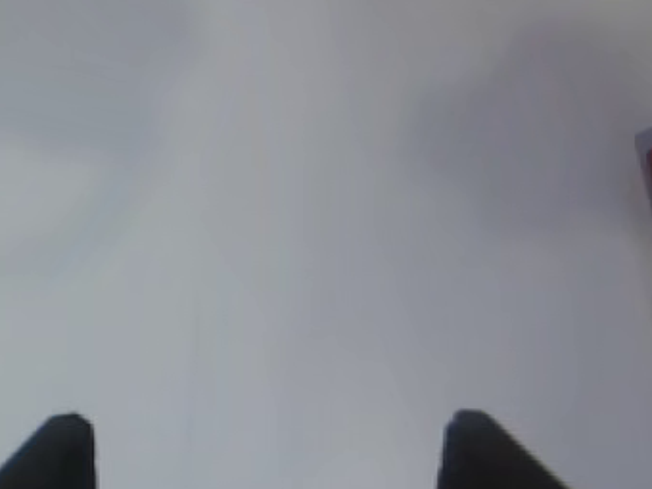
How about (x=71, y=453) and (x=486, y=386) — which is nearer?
(x=71, y=453)

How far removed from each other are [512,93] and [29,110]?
0.143 m

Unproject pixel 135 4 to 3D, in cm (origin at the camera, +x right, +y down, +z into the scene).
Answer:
(-5.5, -6.9, 26.8)

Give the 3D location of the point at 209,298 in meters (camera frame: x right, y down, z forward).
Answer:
(-0.034, 0.016, 0.276)

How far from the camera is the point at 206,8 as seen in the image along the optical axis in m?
0.271

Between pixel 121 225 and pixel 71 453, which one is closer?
pixel 71 453

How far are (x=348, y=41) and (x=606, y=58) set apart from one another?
0.079 m

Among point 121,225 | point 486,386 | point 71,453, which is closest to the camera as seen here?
point 71,453

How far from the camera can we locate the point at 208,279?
10.84 inches

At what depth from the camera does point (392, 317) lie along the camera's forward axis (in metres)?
0.286

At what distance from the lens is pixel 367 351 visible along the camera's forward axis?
0.934 ft

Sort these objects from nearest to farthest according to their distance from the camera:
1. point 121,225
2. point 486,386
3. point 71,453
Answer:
1. point 71,453
2. point 121,225
3. point 486,386

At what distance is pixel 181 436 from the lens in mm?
276

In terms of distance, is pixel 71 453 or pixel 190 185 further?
pixel 190 185

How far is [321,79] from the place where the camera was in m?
0.278

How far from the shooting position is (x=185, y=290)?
0.901ft

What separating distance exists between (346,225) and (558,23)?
8.8 centimetres

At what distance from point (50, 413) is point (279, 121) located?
108 mm

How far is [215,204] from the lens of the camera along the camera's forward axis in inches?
10.82

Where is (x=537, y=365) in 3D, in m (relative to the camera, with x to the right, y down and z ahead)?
(0.064, 0.037, 0.294)

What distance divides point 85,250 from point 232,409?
0.064 meters

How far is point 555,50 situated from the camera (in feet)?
0.953

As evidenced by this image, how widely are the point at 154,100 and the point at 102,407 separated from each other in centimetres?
9.1
